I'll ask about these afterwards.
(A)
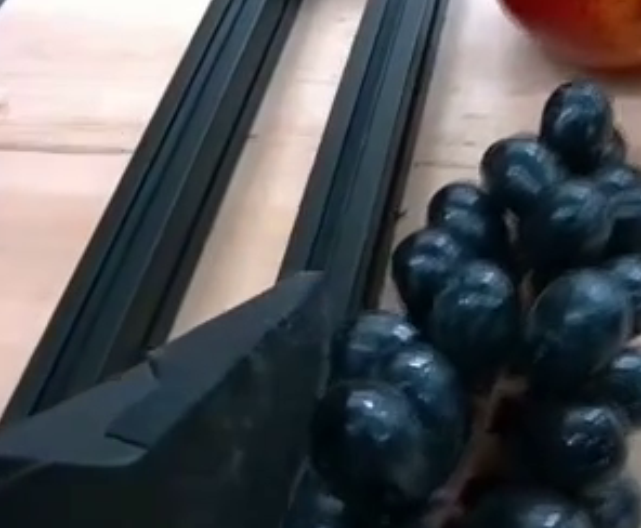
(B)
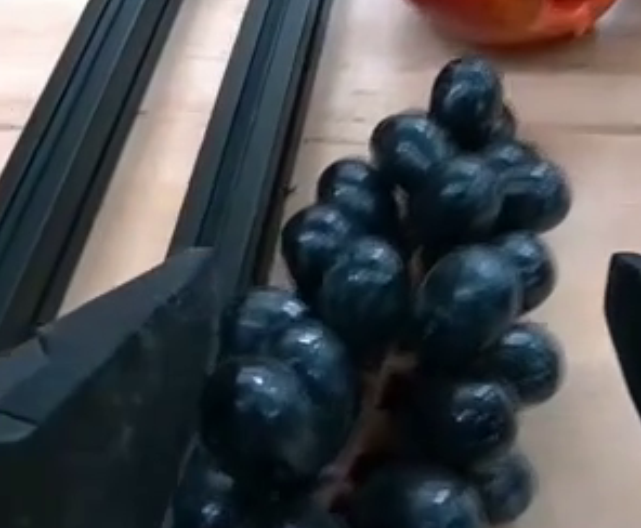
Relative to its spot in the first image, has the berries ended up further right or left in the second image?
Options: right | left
left
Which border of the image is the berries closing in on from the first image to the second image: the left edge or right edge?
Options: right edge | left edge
left edge
